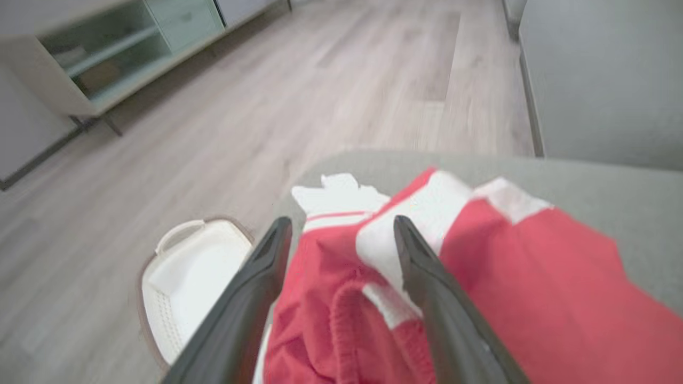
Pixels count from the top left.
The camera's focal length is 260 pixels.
Operator: When you look at this photo, can you tell me which of the two, point (165, 25) or point (565, 26), is positioned farther away from the camera that took it?
Robot: point (165, 25)
Operator: Distance of point (251, 24) relative to point (188, 100) in feet?
Robot: 4.2
Operator: Estimate how far from the lens point (251, 24) is. Report lengths in feet.
Robot: 7.4
Operator: Please tell me the depth of point (590, 108) as seen from the camera. Report lengths in feet.
Robot: 1.6
Operator: Estimate the real-world distance between point (609, 34) and point (184, 105). Report lengths in feet.
Robot: 5.6
Operator: How far does point (165, 25) sit from point (565, 26) in feet?
Robot: 5.8
Operator: Is point (609, 34) more in the foreground than point (184, 105)? (yes/no)
Robot: yes
